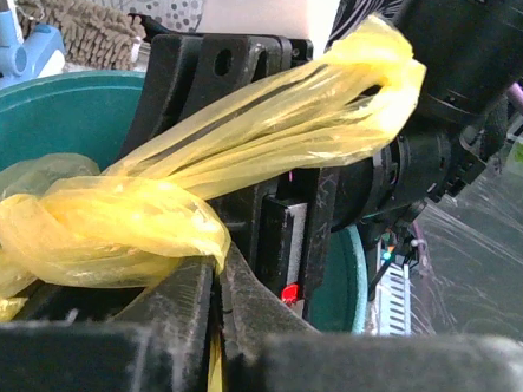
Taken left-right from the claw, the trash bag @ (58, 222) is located 4.2 cm to the left.
